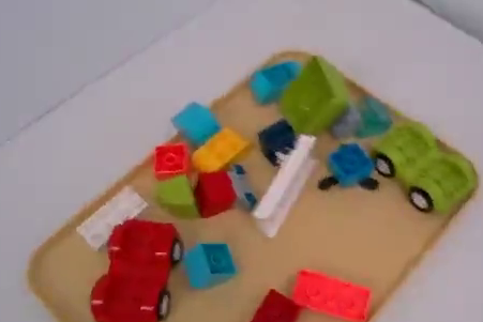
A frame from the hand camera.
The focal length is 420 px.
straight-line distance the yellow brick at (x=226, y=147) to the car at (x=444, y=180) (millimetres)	213
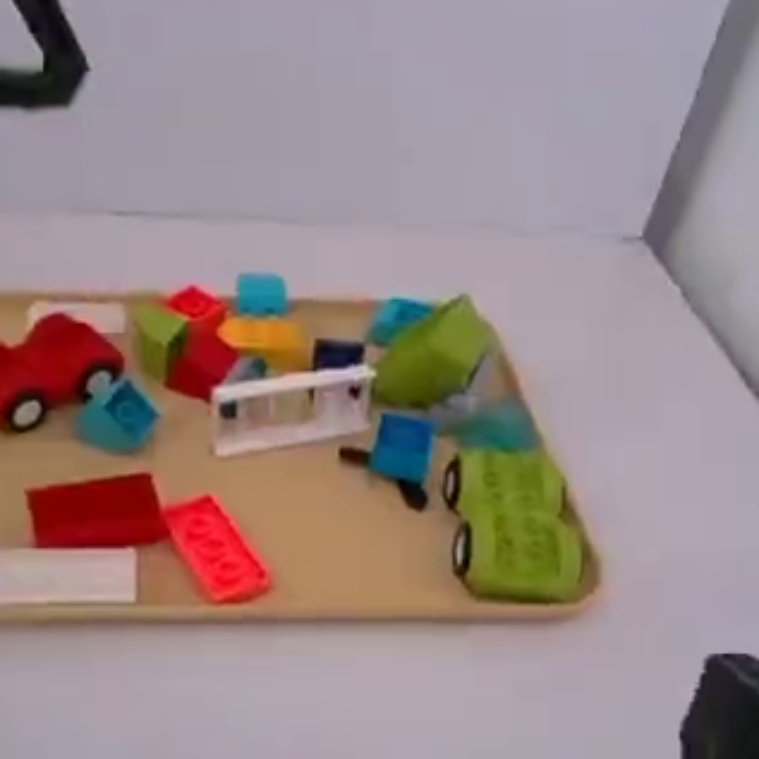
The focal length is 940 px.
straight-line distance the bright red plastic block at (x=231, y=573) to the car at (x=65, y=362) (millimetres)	171
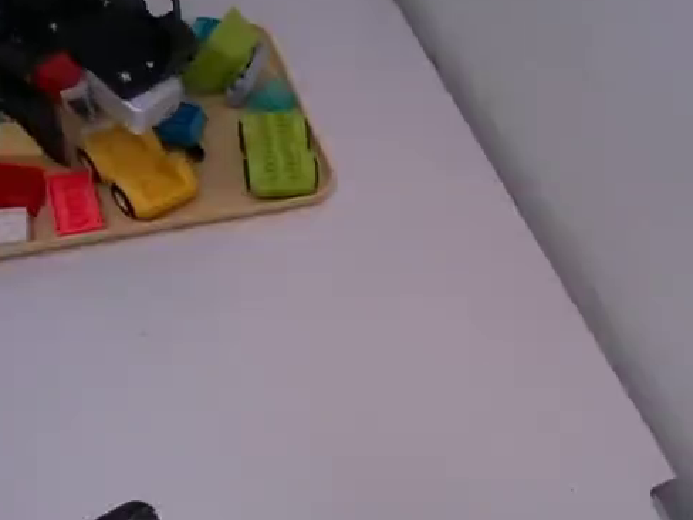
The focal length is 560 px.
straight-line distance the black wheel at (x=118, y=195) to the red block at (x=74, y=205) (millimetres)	34
